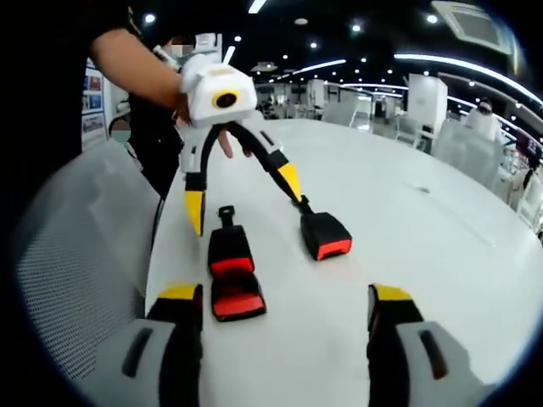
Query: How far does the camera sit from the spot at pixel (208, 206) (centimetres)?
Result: approximately 32.6 cm
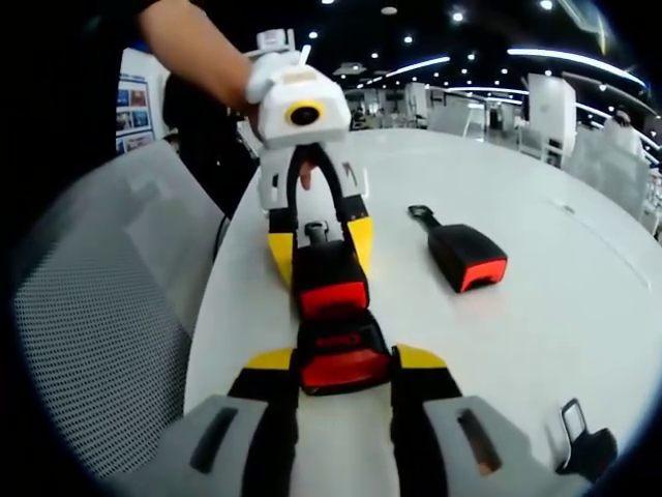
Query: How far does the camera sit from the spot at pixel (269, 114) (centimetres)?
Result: approximately 13.3 cm
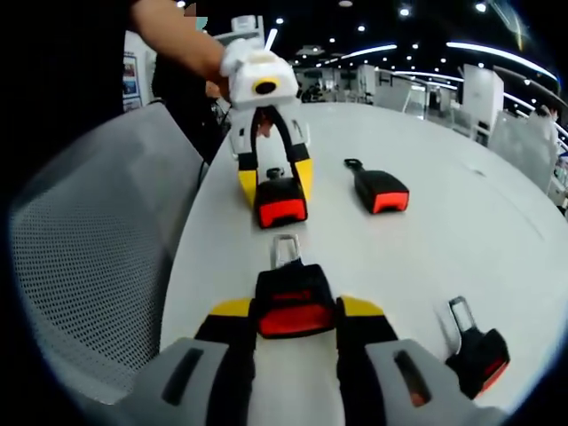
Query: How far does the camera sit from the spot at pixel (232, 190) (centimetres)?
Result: approximately 27.2 cm
